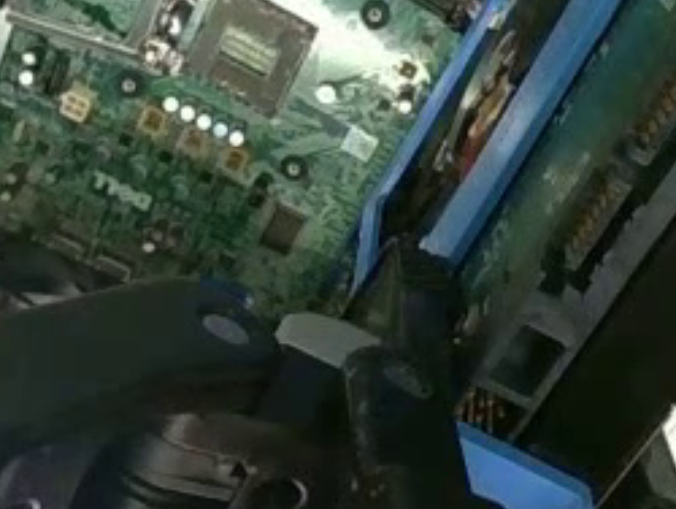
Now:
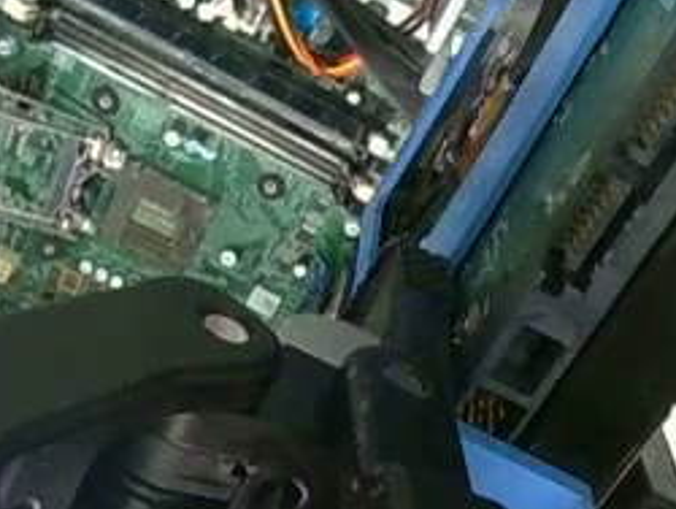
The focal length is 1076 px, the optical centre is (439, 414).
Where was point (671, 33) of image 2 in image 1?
moved
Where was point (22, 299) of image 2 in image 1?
[98, 143]
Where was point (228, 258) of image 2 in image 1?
[325, 94]
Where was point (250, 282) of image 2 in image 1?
[346, 122]
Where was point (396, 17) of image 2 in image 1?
out of view
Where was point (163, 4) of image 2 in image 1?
out of view
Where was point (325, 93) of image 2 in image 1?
out of view
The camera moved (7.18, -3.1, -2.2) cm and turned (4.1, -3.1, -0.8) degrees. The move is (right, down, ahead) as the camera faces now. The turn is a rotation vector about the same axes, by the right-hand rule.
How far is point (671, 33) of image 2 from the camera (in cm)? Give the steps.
Match in image 1: it moved, so can't triangulate
Depth ≈ 11.3 cm
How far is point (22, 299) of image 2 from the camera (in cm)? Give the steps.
Match in image 1: (98, 143)
Lens distortion: small
Corrected for the turn = (98, 143) rotated by (-4.1, 3.1, 0.8) degrees = (169, 223)
Disparity in x = 169 - 22 = 147 px
Pixels from centre = 169 - 439 = -270 px
Depth = (focal length · move right - pixels from centre · move ahead) / disparity = (1076 · 7.18 - (-270) · (-2.2)) / 147 = (7725.68 - 594) / 147 = 7131.68 / 147 = 48.5 cm
